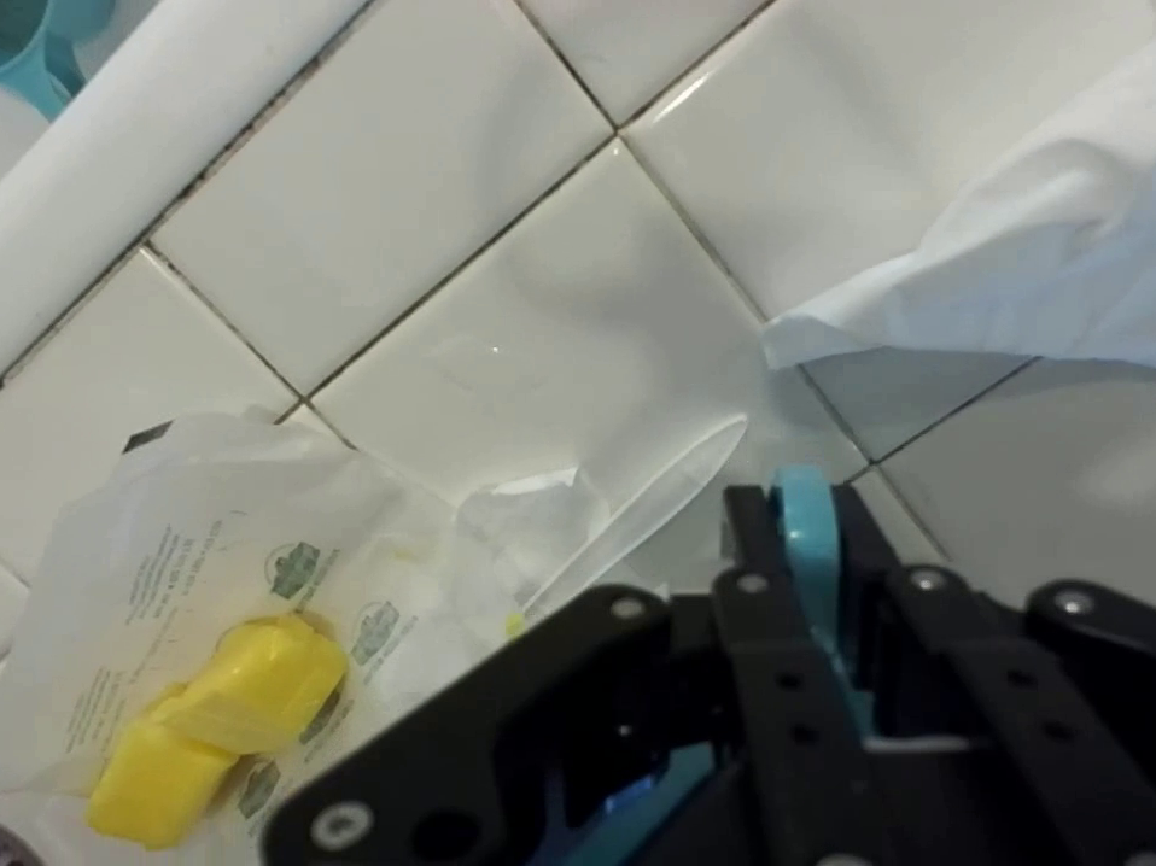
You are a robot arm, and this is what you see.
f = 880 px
Measure the width of the soap near x=252, y=698 from the image.
(a) 9.1 cm
(b) 4.3 cm
-> (b) 4.3 cm
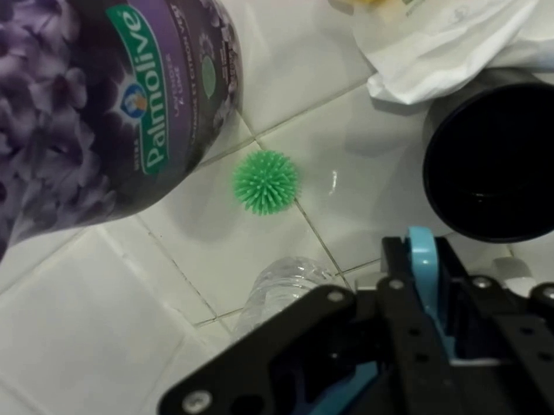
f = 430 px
Measure the width of the green spiky ball from the image.
(a) 5.7 cm
(b) 3.7 cm
-> (b) 3.7 cm
